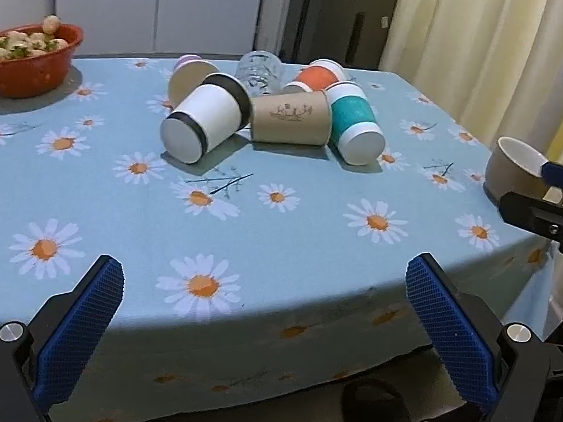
If the pink-rimmed cup at (x=188, y=75) started tipping sideways toward the orange cup at (x=318, y=77), which side of the pink-rimmed cup at (x=188, y=75), right or left as the camera sees it, would need a brace?
right
Which way, right or left in the camera's view, would the beige mug move if kicked on the side turned away from the teal cup at (x=355, y=123)?
left
Pushing the pink-rimmed cup at (x=188, y=75) leftward: does that bring it nearer the image centre?
no
Numbering the items starting from the image's right edge, which gets number 1, the orange cup at (x=318, y=77) or the beige mug?
the beige mug
